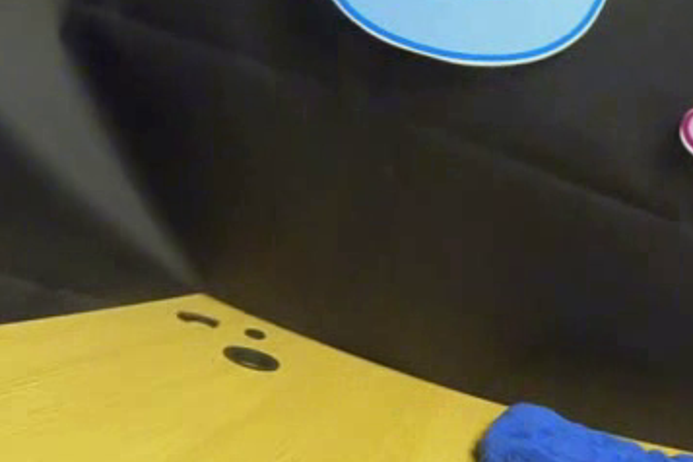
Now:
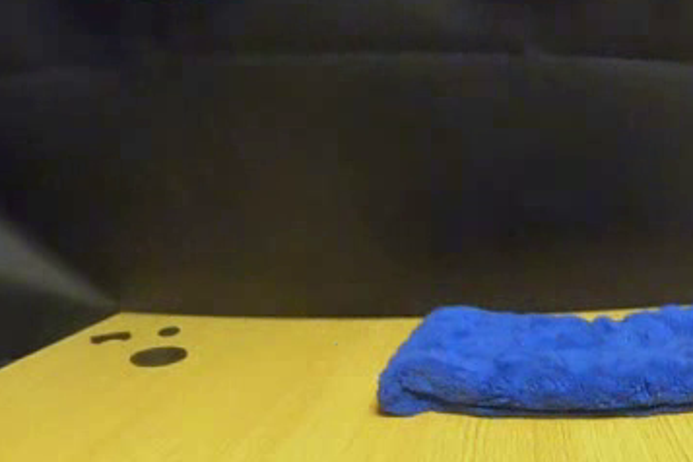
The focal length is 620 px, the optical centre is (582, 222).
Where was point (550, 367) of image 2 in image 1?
out of view
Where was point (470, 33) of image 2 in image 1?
[643, 190]
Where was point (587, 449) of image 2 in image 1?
out of view
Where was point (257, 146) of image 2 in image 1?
[419, 213]
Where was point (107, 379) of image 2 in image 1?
[202, 366]
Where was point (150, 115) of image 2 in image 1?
[330, 145]
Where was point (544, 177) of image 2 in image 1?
[650, 324]
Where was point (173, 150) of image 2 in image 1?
[338, 184]
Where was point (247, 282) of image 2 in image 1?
[347, 320]
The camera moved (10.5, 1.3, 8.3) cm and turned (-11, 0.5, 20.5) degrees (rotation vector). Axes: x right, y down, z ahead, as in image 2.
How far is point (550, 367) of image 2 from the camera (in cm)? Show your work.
In image 1: out of view, so can't triangulate
Estimated depth ≈ 36.2 cm
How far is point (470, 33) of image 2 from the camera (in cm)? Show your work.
In image 1: (643, 190)
Lens distortion: too large to triangulate
Estimated depth ≈ 45.8 cm
